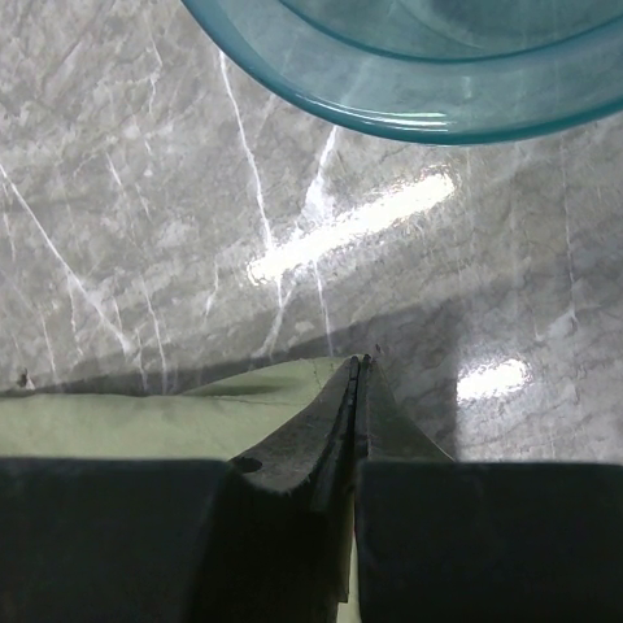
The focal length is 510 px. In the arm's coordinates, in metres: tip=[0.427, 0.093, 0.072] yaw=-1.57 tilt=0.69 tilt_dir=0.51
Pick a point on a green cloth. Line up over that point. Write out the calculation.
Green cloth: pixel (109, 422)
Going straight down, the gripper lands at: (423, 316)
Error right in the image ≈ -0.166 m
Error up in the image ≈ -0.072 m
Image right, in the arm's axes = (cos(yaw), sin(yaw)) = (cos(-1.57), sin(-1.57)) = (0.001, -1.000)
Image up, in the arm's axes = (-sin(yaw), cos(yaw)) = (1.000, 0.001)
Move = error right × image right + error up × image up = -0.166 × (0.001, -1.000) + (-0.072) × (1.000, 0.001) = (-0.072, 0.166) m
Target = tip + move = (0.427, 0.093) + (-0.072, 0.166) = (0.355, 0.259) m
Distance to move = √((-0.072)² + 0.166²) = 0.181 m
Lined up before the move (within 0.02 m)? 0.181 ≥ 0.02, so no
